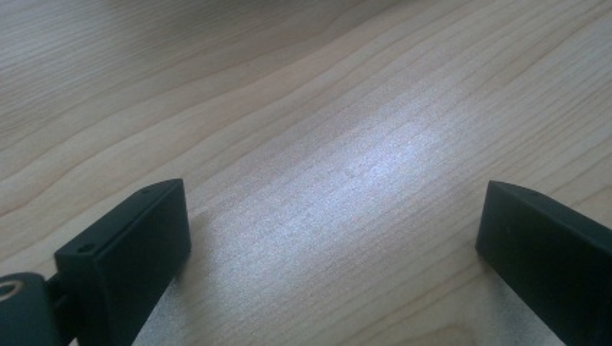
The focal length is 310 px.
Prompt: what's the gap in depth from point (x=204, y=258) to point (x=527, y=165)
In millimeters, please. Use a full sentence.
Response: Along the depth axis, point (x=527, y=165) lies beyond point (x=204, y=258) by 21 millimetres.

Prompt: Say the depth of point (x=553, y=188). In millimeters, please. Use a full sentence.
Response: The camera's distance to point (x=553, y=188) comes out to 137 millimetres.

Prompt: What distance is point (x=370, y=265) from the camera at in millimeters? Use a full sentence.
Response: The camera's distance to point (x=370, y=265) comes out to 121 millimetres.

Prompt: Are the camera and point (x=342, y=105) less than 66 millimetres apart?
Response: Nope

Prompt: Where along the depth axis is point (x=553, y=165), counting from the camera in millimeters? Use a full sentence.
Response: In camera coordinates, point (x=553, y=165) has a depth of 143 millimetres.

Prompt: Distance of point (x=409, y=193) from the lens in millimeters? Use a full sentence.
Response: In camera coordinates, point (x=409, y=193) has a depth of 135 millimetres.

